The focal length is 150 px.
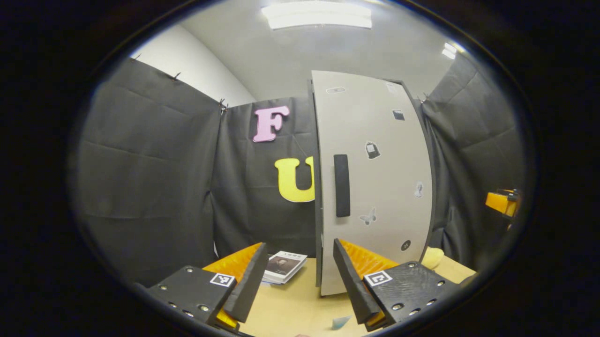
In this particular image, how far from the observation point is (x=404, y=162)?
1.314 feet

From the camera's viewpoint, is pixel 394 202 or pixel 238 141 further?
pixel 238 141

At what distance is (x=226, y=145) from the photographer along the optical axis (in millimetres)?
1090

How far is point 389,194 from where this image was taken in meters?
0.391

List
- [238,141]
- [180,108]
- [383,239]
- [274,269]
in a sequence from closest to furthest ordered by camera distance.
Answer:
[383,239], [274,269], [180,108], [238,141]

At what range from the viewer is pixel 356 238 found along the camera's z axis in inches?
15.03

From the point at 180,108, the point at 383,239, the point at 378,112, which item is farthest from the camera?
the point at 180,108

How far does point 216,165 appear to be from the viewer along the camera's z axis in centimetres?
104.5

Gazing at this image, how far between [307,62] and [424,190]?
2.219 meters

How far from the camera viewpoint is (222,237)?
37.11 inches

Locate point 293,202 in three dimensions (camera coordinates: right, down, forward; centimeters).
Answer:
(-3.7, 24.4, 96.3)

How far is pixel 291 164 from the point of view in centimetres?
100.9

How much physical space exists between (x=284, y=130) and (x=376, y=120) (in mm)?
777

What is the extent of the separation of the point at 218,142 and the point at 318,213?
1074 millimetres

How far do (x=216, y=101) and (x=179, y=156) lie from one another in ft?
2.355

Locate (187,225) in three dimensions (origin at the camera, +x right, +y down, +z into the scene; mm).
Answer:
(-731, 415, 708)

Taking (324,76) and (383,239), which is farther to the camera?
(324,76)

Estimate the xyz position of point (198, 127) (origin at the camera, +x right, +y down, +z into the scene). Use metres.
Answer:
(-0.773, -0.369, 0.917)

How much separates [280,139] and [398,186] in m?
0.883

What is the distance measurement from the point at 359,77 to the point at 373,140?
1.081ft

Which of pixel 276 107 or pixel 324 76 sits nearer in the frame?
pixel 324 76

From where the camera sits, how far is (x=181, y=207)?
2.306 ft

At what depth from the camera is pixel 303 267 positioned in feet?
2.336
